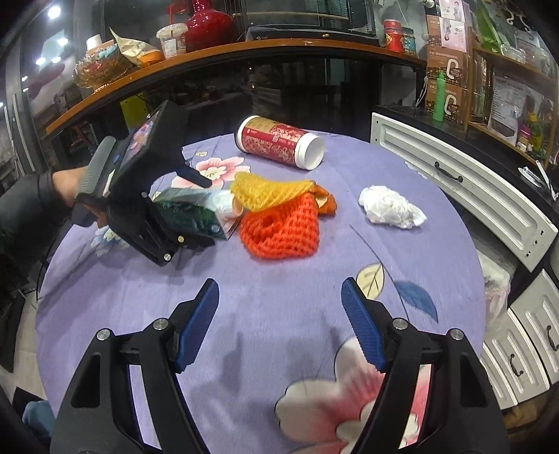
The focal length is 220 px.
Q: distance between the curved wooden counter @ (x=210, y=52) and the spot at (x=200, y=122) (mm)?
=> About 1030 mm apart.
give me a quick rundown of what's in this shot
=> A purple floral table holds a red and white cylinder, a crumpled white item and some orange and yellow items, with a black handheld device held in from the left, two dark gripper fingers in front and a wooden counter behind.
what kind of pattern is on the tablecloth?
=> It has large flowers and leaves with small pale petal-like marks on a purple background.
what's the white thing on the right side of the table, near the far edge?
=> a crumpled white tissue or cloth
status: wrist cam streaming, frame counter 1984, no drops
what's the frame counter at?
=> 1984
